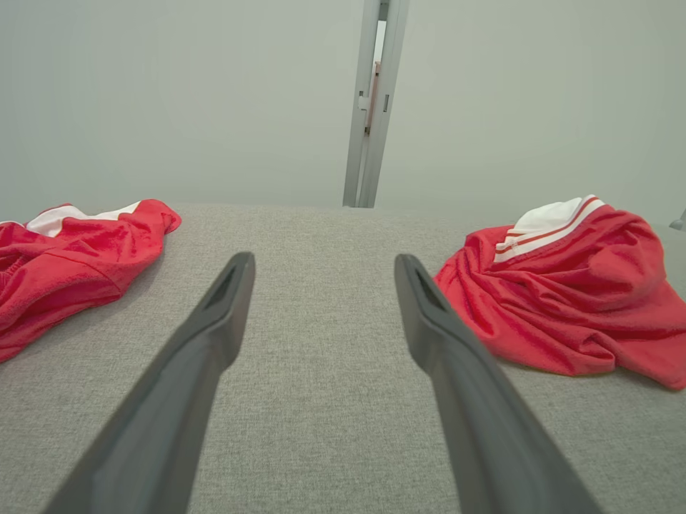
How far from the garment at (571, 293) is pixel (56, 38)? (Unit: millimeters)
Approx. 887 millimeters
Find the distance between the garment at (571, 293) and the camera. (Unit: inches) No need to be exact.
Approx. 11 inches
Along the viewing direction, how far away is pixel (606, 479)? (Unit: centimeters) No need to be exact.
Approx. 22 centimeters
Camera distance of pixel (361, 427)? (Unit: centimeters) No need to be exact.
Approx. 22 centimeters
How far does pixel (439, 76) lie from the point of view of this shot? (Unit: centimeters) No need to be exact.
Approx. 74 centimeters
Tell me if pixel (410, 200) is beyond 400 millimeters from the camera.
Yes
